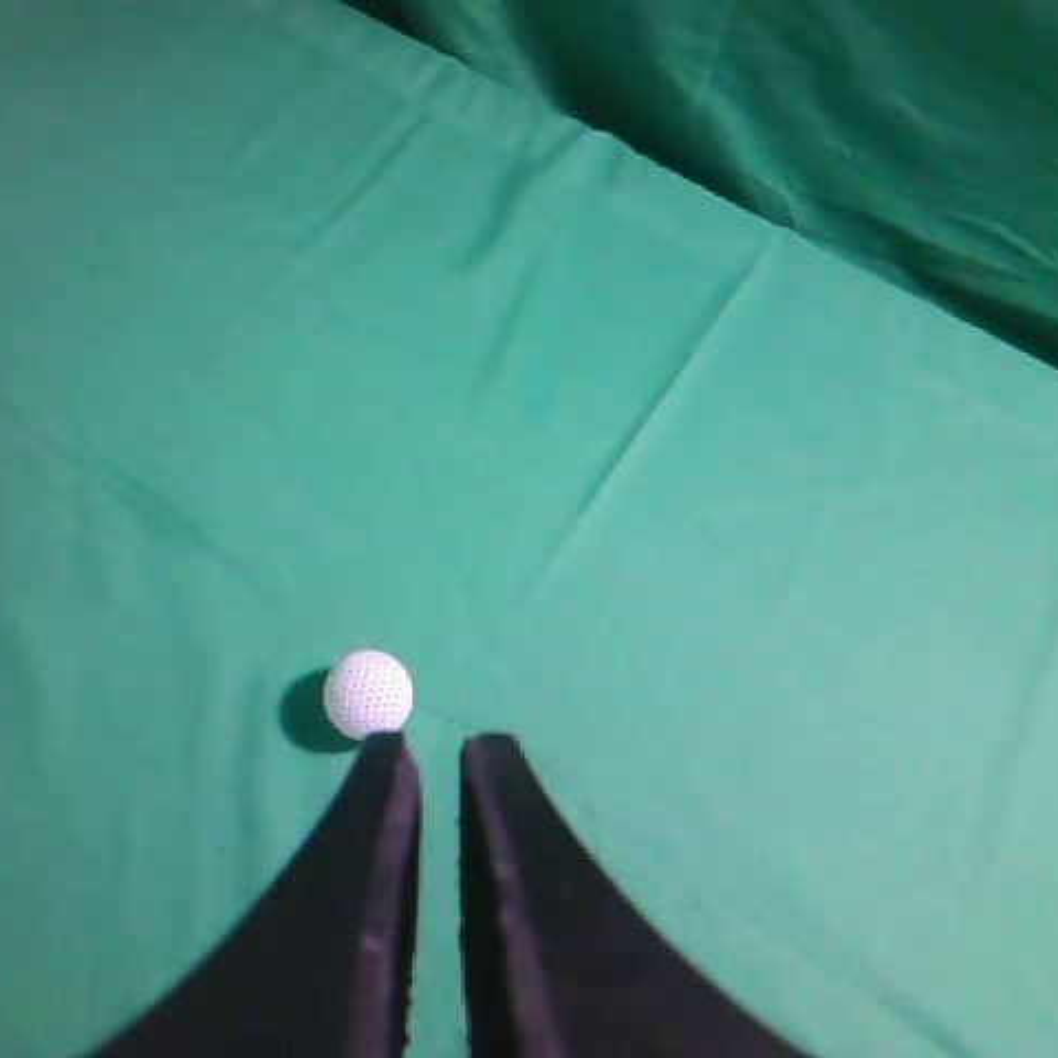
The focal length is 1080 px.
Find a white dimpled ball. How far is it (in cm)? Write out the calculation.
Pixel: (371, 684)
Edges: (324, 704), (411, 682)
Size in the image = sqrt((411 - 324)^2 + (704 - 682)^2) = 90 px
True size ≈ 4.0 cm
Depth = focal length * true size / size in the image = 1080 * 4.0 / 90 = 48.0 cm
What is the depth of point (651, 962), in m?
0.07
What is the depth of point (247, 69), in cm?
70.7
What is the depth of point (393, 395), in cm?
59.4
